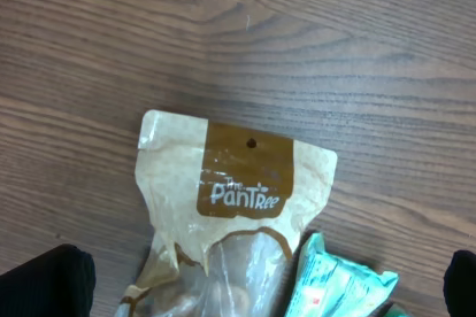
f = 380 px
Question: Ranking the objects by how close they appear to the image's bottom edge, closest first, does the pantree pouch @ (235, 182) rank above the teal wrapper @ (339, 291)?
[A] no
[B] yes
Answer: A

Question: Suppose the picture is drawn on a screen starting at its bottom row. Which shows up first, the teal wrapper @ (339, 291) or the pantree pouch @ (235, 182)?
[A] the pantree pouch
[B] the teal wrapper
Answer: B

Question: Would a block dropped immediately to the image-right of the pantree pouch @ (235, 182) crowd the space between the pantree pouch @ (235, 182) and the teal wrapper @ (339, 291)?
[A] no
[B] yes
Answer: B

